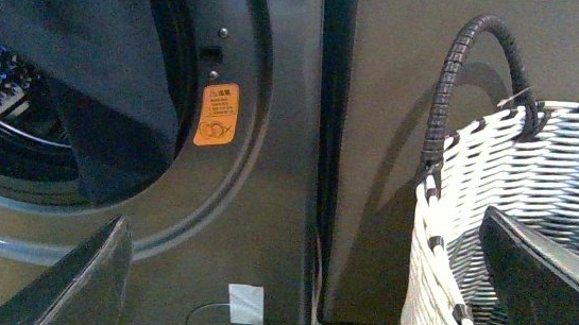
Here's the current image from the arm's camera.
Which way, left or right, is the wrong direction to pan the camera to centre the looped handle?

left

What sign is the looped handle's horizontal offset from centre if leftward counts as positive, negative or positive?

negative

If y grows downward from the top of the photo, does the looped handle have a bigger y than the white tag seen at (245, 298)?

no

